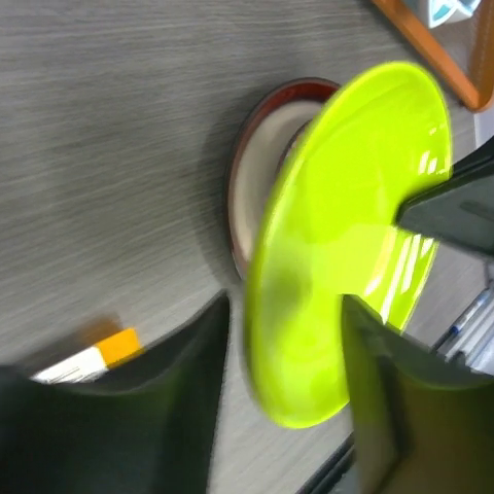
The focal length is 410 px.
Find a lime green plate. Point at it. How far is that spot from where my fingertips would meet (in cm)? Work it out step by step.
Where the fingertips would meet: at (288, 298), depth ~ 14.9 cm
Lime green plate: at (375, 148), depth ~ 17.3 cm
Ahead = object depth - fingertip depth = 17.3 - 14.9 = 2.4 cm
Right of the fingertips ~ 3.7 cm
Down from the fingertips ~ -6.1 cm
Distance = sqrt(ahead**2 + right**2 + down**2) = sqrt(2.4**2 + 3.7**2 + (-6.1)**2) = 7.5 cm
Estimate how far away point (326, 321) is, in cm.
18.2
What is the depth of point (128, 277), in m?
0.250
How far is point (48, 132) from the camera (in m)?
0.213
